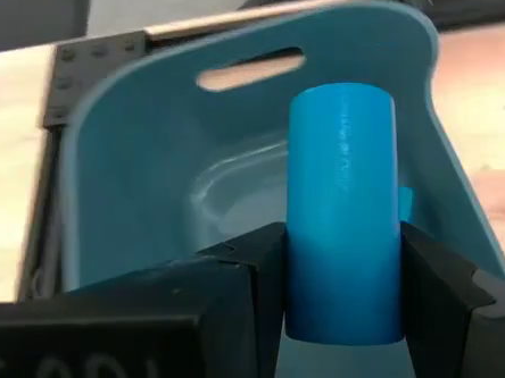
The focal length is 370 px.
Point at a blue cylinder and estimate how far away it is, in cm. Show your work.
Location: (345, 207)
Endpoints: (344, 83), (344, 344)
Size in pixels = 344 − 83 = 261 px
Physical size ≈ 6.1 cm
Depth = focal length × physical size ÷ size in pixels = 370 × 6.1 ÷ 261 = 8.6 cm
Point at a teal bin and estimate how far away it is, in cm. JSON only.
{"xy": [150, 164], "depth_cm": 18.1}
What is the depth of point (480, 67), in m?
0.23
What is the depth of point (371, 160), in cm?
8.7
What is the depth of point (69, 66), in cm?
23.2
